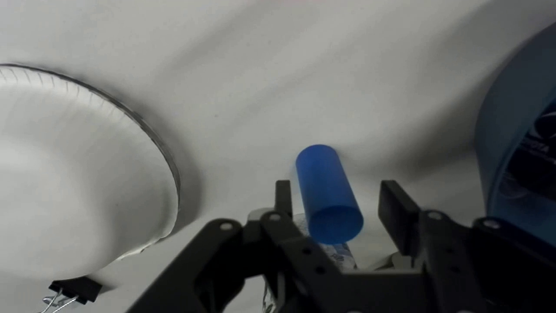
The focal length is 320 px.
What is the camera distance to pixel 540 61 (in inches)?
5.89

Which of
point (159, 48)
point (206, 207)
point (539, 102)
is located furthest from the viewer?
point (206, 207)

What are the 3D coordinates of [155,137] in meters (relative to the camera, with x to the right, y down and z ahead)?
(-0.077, -0.013, 0.196)

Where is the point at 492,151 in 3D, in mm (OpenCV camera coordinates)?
(103, -3, 155)

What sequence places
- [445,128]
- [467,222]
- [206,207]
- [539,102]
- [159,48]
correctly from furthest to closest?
[467,222] → [206,207] → [445,128] → [159,48] → [539,102]

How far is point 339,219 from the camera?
0.538 feet

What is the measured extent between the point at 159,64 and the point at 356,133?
0.124 metres

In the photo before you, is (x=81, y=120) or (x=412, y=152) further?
(x=412, y=152)

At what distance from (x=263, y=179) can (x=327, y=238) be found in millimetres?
70

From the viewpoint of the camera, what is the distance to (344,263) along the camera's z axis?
20.9 cm

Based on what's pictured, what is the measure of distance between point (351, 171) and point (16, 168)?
19.0 centimetres

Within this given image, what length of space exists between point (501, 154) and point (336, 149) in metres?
0.092

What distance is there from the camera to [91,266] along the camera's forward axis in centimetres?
19.3

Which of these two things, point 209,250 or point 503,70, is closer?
point 209,250

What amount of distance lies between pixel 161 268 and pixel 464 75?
0.871 feet

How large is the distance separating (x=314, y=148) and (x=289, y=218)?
0.281 ft

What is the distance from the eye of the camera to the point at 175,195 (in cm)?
20.6

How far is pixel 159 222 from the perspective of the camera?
207 millimetres

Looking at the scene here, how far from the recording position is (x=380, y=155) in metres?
0.216

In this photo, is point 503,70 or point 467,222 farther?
point 467,222

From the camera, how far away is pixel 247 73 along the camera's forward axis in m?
0.178

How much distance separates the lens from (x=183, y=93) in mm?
183

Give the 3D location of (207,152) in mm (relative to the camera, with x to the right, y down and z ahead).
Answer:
(-47, -4, 207)
